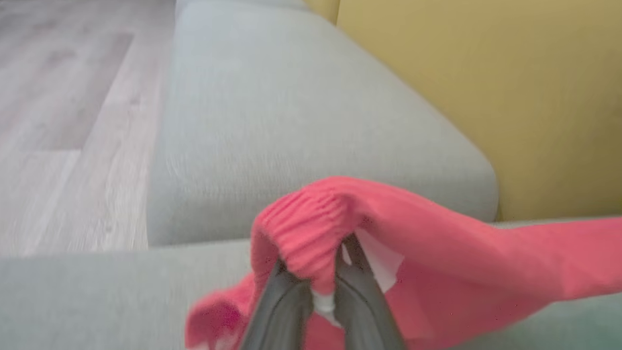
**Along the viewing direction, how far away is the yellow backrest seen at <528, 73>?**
21.9 in

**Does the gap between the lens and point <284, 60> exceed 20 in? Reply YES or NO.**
YES

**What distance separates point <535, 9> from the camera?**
21.6 in

